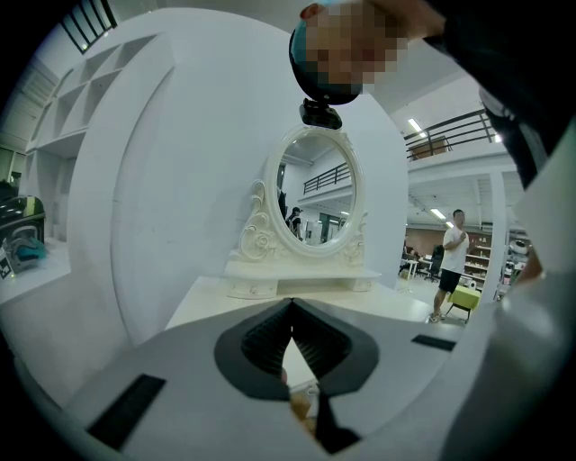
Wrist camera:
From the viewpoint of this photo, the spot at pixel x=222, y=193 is 52 cm away.
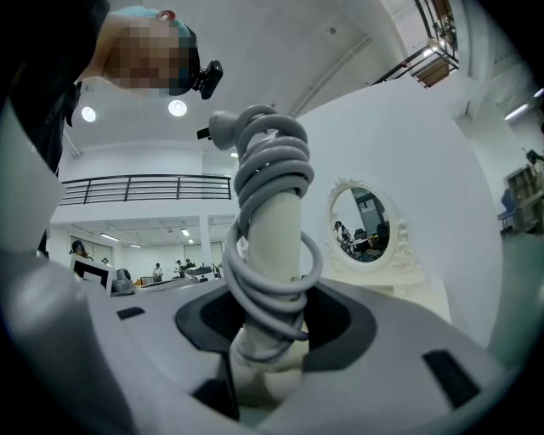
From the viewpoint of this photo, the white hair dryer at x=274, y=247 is 8 cm away.
